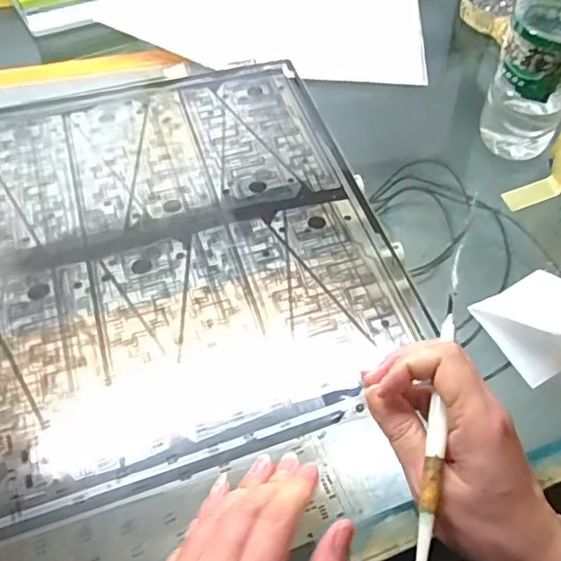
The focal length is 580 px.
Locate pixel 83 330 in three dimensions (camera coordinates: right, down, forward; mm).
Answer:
(-123, 32, 393)

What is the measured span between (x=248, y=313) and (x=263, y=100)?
0.233 metres

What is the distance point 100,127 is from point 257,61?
0.160 meters

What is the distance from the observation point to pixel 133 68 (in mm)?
578

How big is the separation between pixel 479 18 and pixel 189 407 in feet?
1.672

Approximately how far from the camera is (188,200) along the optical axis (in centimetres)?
46.0

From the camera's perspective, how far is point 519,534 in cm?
25.9

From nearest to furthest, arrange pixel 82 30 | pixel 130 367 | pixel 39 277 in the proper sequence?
pixel 130 367 → pixel 39 277 → pixel 82 30

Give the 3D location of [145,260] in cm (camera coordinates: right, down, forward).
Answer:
(-9.2, -1.4, 42.7)

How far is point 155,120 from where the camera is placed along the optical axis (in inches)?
20.49

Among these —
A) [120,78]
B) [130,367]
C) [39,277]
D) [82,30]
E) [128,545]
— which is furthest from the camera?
[82,30]

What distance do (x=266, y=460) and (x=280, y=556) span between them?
2.68 inches

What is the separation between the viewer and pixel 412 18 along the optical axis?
62.1 cm

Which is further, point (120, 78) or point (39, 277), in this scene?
point (120, 78)

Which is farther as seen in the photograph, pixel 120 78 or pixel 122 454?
pixel 120 78

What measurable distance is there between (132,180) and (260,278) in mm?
142

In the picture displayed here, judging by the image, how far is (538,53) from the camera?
1.300 ft

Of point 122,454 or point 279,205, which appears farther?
point 279,205

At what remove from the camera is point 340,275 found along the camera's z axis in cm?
41.1

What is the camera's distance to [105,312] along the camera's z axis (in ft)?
1.316

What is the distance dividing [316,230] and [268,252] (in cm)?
4.1

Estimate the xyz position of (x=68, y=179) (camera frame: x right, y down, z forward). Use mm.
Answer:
(-162, -79, 481)

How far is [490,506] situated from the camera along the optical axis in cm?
26.1
